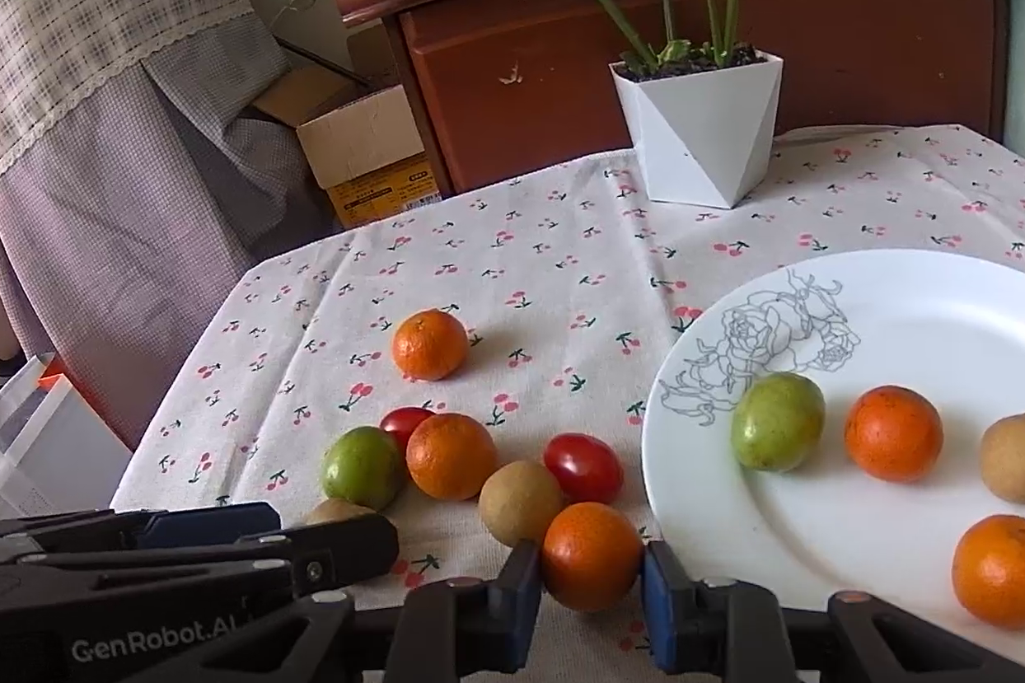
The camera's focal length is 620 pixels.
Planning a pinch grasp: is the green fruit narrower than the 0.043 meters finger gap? yep
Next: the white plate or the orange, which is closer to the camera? orange
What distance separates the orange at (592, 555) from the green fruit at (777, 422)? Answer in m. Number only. 0.075
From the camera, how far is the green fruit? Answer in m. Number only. 0.176
